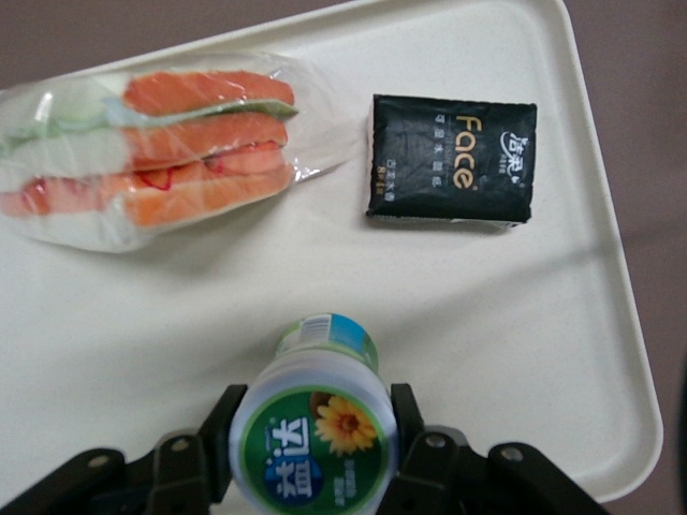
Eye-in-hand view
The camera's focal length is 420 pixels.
Give a pixel on a cream tray, and its distance along the optical axis in inches.

(515, 342), 8 inches

Need depth of the green gum from the camera. A rough figure will do.

5 inches

which is nearer, point (279, 336) or point (565, 486)

Point (565, 486)

Depth to point (84, 494), please. A rough figure will do.

4 inches

